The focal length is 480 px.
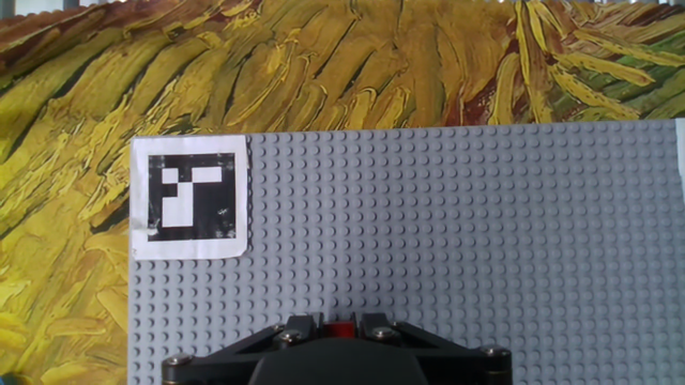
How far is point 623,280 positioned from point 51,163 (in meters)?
0.335

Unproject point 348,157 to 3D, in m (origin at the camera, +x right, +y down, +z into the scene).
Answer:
(0.002, -0.018, 0.282)

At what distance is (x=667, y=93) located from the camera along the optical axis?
0.939 feet

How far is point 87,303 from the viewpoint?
275 mm

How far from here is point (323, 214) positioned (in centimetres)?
27.9

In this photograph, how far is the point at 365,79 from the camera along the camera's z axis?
11.34 inches

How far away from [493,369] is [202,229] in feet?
0.647

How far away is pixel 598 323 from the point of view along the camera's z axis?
0.271 m

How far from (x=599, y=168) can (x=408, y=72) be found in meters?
0.124

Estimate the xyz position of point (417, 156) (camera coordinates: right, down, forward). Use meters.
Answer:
(0.042, -0.018, 0.282)

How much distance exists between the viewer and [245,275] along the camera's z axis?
0.903 ft

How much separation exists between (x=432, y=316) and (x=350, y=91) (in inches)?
5.44

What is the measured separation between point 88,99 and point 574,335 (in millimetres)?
307

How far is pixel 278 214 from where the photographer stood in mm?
280

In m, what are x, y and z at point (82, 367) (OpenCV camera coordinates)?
(-0.147, 0.100, 0.272)

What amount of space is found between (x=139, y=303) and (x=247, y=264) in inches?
2.53

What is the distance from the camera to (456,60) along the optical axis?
0.949 ft

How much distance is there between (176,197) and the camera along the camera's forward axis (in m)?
0.280
